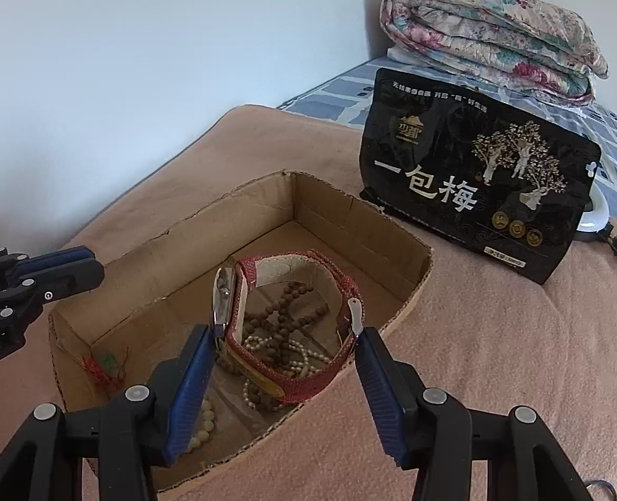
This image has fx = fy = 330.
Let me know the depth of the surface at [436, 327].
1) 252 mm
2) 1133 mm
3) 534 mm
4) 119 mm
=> 1
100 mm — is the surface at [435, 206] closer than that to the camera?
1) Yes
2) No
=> 2
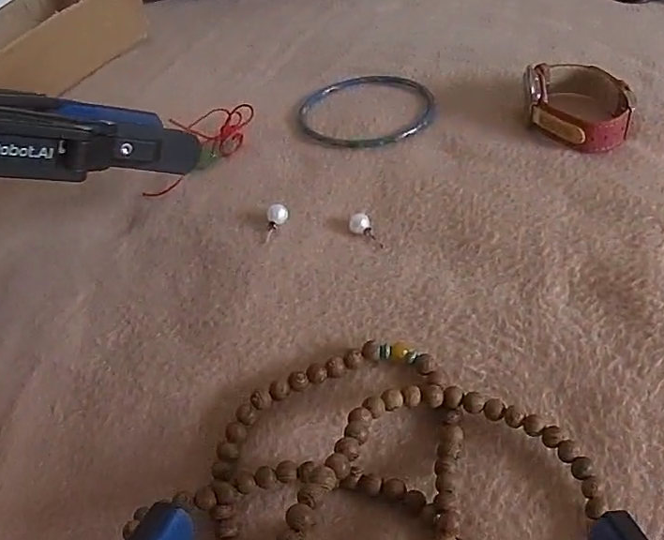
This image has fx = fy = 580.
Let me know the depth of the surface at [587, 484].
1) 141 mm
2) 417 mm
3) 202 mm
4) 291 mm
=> 1
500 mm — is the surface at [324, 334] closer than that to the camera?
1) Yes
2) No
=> 1
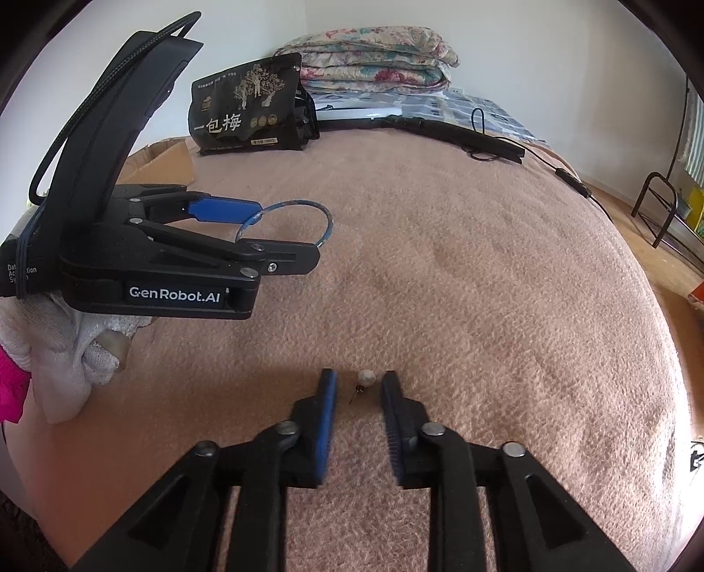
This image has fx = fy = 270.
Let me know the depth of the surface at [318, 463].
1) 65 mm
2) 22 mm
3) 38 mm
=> 1
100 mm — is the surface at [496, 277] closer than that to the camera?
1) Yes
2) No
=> 2
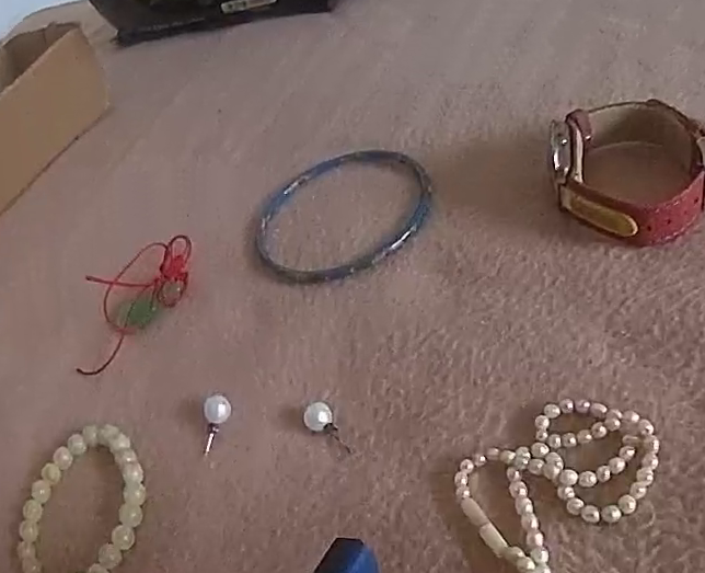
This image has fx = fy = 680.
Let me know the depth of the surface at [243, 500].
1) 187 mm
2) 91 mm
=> 1
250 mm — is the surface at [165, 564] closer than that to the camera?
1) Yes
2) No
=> 1
